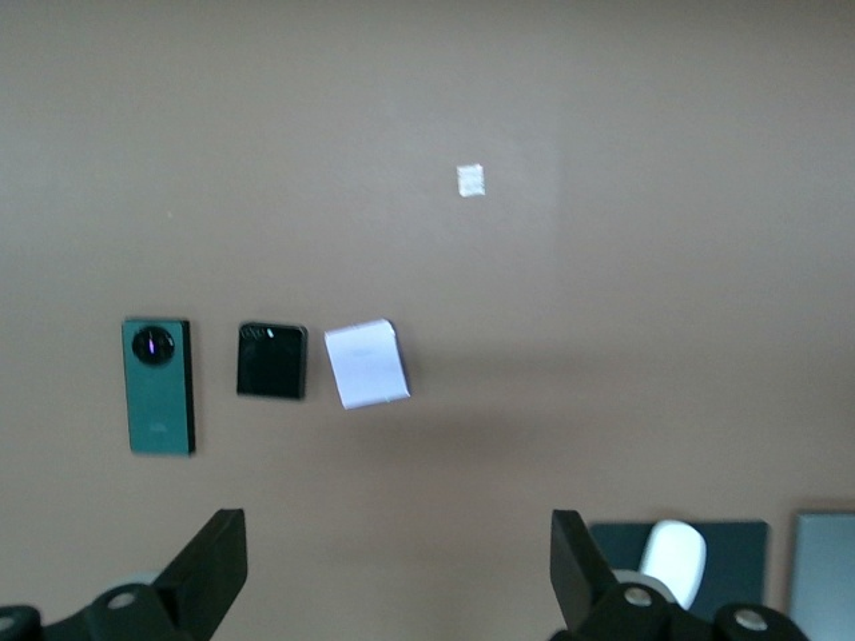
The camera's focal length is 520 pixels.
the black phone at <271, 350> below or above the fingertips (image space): above
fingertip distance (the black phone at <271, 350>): 428mm
